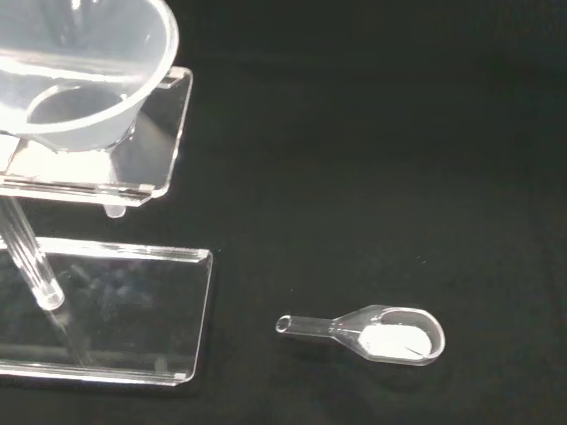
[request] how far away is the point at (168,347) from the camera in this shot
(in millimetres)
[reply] 387mm
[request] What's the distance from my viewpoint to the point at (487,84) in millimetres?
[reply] 556mm
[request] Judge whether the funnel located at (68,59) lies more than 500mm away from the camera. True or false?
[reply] False
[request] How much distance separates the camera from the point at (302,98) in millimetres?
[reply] 534mm
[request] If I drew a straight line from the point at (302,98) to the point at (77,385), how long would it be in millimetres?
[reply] 297mm
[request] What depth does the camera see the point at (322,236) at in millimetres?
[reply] 446mm
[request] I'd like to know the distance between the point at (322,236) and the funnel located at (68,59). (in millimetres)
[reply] 235mm
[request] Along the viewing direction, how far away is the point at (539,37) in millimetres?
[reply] 602mm
